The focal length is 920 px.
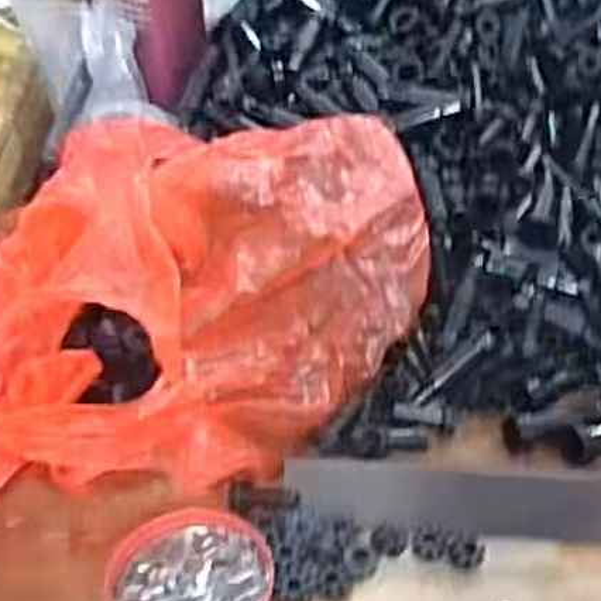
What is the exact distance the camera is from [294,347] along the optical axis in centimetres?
52.1

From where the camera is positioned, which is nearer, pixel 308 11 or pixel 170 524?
pixel 170 524

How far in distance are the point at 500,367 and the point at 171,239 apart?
0.208 m

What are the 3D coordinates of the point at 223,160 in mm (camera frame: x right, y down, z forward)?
(-44, -81, 554)

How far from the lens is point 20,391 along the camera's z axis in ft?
1.622

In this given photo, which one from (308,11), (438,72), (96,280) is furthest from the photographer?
(308,11)

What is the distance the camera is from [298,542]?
470 millimetres

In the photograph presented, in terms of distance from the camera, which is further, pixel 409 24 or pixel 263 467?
pixel 409 24

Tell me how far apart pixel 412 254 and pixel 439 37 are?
22.1 centimetres

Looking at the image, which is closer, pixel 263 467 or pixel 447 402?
pixel 263 467

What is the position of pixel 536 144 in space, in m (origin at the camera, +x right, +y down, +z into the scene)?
(0.173, -0.113, 0.678)

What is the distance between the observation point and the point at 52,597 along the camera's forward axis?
18.46 inches

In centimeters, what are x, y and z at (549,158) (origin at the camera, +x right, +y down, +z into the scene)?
(18.1, -10.2, 67.1)

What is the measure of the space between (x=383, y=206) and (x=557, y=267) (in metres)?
0.120

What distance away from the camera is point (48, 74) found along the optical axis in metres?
0.725

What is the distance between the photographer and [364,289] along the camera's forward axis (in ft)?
1.826

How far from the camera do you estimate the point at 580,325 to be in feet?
1.829

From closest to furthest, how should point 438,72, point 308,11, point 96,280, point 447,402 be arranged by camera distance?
point 96,280, point 447,402, point 438,72, point 308,11

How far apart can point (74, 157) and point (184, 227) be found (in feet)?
0.380

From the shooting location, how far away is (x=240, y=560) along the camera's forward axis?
46.7cm

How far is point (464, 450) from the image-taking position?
0.527 meters

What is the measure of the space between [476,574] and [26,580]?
0.232 m

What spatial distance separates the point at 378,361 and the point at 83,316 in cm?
17.1
